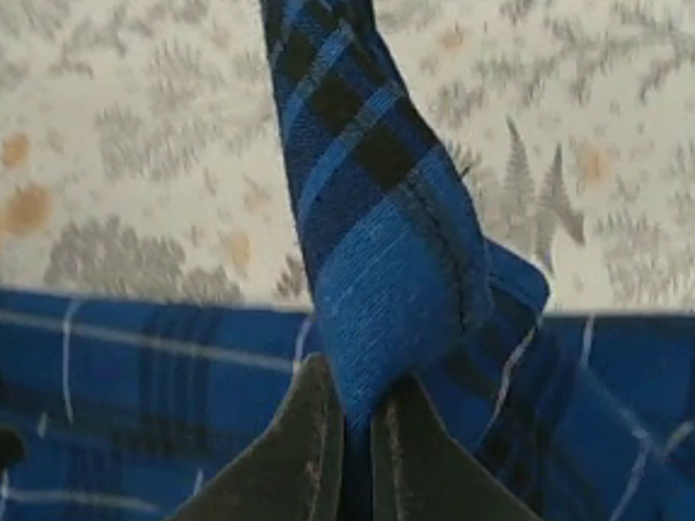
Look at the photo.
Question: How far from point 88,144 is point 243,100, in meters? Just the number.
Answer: 0.100

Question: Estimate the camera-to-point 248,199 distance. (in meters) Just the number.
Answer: 0.498

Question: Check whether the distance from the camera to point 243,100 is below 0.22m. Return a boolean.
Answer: False

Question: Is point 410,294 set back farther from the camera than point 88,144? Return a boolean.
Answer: False

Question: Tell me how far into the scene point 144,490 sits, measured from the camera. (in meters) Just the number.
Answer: 0.481

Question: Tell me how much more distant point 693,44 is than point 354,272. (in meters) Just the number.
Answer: 0.303

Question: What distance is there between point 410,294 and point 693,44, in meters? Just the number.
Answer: 0.353

